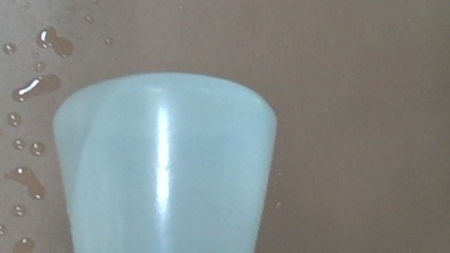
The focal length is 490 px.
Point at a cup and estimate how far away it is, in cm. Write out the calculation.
Pixel: (165, 152)
Endpoints: (73, 244), (254, 244)
Size in the image = 254 - 73 = 181 px
Actual size ≈ 5.1 cm
Distance from the camera = focal length × actual size / size in the image = 490 × 5.1 / 181 = 13.8 cm
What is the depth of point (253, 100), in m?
0.140
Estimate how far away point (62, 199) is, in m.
0.356
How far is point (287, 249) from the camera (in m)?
0.419
